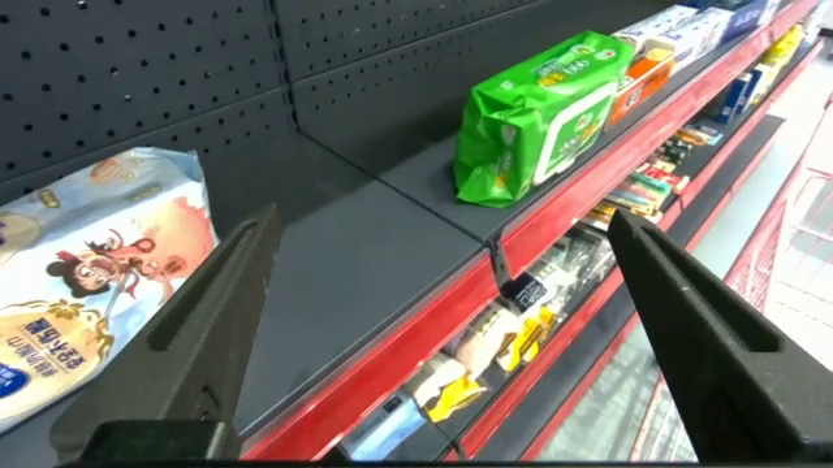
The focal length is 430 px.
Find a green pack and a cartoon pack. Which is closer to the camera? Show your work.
Green pack: pixel (540, 117), depth ≈ 33.6 cm
Cartoon pack: pixel (91, 287), depth ≈ 25.6 cm
Depths: 25.6 < 33.6
Closer to the camera: cartoon pack
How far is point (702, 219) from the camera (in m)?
1.52
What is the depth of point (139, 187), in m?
0.27
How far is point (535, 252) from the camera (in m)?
0.40
